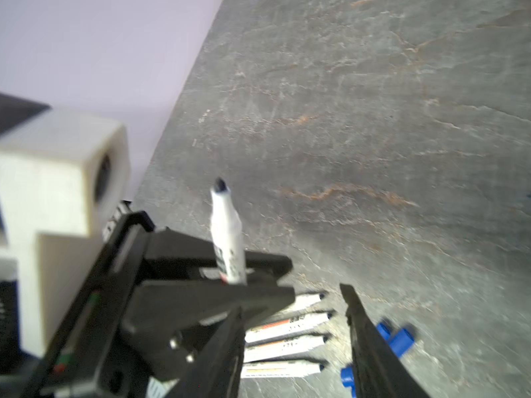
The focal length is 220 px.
1. How far apart are the jaw tips and the white pen at (302, 322)? Round it.
About 7 in.
2. image from the wrist: is it up or down to get on the blue pen cap at (402, 342)
Down.
3. Tell me the along-axis distance from the gripper's tips to the blue pen cap at (402, 342). Round it.
About 2 in.
4. Side offset from my fingertips to the blue pen cap at (402, 342)? Round it.
Right by 4 in.
